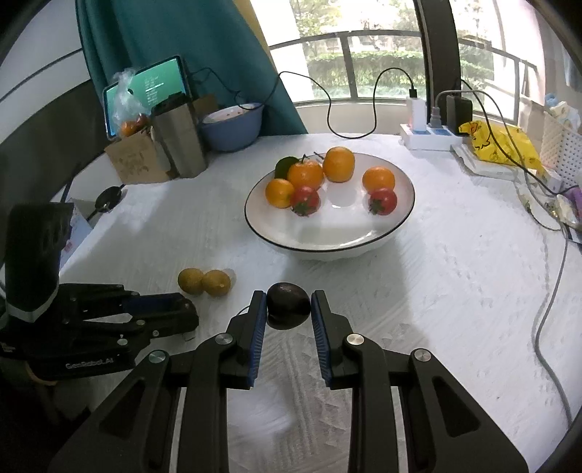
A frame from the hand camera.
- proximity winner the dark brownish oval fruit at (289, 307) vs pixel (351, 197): The dark brownish oval fruit at (289, 307)
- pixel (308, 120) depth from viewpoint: 1788 mm
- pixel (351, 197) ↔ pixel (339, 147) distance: 64 mm
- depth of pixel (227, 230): 258 mm
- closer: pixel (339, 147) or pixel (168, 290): Pixel (168, 290)
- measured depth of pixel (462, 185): 220 mm
